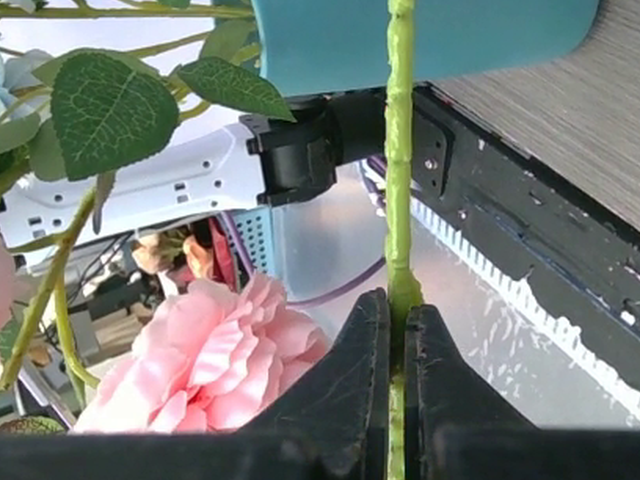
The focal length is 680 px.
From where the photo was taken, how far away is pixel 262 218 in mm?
1020

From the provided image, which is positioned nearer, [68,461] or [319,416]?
[68,461]

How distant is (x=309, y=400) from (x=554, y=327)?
48.2 cm

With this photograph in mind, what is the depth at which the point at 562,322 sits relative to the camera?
1.693ft

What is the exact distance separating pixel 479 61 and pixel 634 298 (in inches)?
7.81

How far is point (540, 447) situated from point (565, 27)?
39.8 cm

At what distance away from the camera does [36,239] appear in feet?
1.700

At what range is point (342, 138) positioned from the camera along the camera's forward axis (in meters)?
0.612

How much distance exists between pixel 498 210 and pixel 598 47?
0.575 feet

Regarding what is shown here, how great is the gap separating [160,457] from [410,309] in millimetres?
90

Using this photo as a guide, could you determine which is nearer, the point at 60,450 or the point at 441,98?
the point at 60,450

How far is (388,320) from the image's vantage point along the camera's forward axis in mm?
119

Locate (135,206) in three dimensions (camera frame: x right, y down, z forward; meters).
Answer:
(-0.139, -0.027, 0.548)

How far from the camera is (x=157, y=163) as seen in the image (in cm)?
55.3

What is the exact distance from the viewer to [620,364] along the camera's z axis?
472mm

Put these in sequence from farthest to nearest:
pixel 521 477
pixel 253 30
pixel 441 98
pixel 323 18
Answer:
1. pixel 441 98
2. pixel 253 30
3. pixel 323 18
4. pixel 521 477

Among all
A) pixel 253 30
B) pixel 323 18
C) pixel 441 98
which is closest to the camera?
pixel 323 18

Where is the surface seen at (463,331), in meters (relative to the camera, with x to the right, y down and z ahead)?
(0.142, 0.090, 0.657)

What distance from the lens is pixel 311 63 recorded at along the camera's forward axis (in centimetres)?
33.1

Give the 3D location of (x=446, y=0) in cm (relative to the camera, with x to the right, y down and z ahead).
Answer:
(6.6, -12.5, 34.5)

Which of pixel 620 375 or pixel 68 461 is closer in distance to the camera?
pixel 68 461

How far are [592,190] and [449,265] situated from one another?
212mm

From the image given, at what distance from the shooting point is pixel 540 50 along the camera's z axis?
0.393 meters
